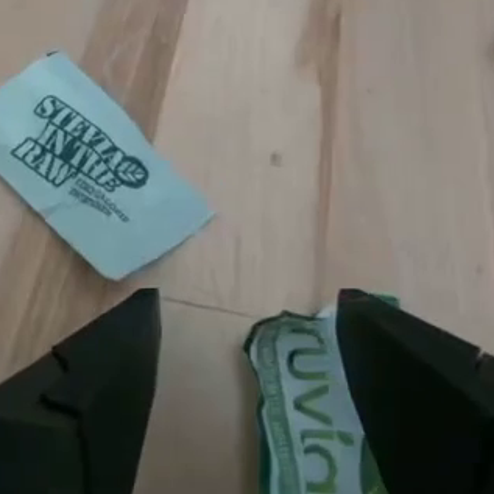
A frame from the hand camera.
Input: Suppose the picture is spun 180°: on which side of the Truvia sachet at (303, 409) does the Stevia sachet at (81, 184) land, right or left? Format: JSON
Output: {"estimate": "right"}
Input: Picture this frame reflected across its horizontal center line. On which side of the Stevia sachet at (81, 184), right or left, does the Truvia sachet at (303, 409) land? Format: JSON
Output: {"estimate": "right"}
